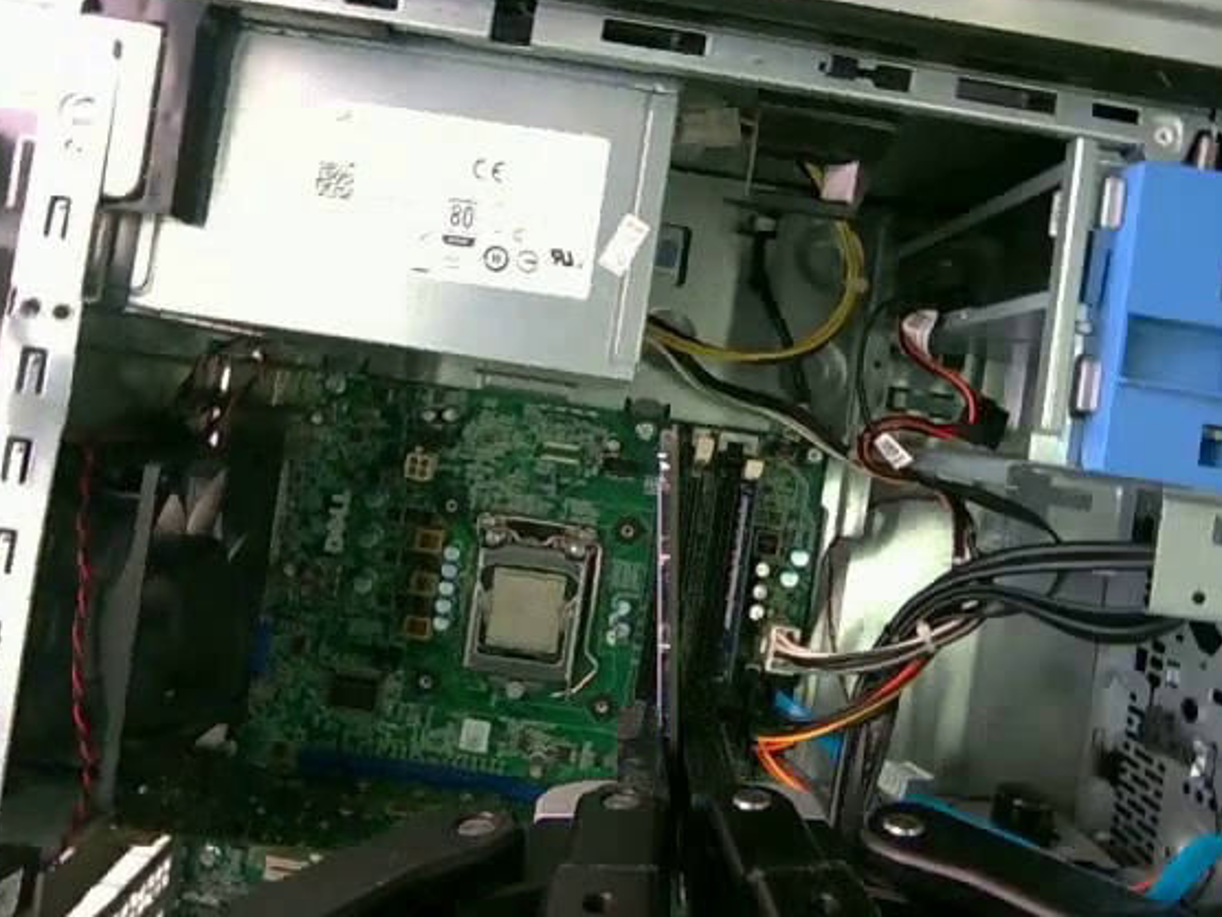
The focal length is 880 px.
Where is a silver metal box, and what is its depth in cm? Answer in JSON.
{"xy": [420, 196], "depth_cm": 22.6}
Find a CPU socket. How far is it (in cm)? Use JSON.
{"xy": [532, 586], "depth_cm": 36.0}
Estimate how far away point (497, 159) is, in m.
0.227
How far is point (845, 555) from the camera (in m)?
0.382
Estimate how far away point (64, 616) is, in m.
0.219
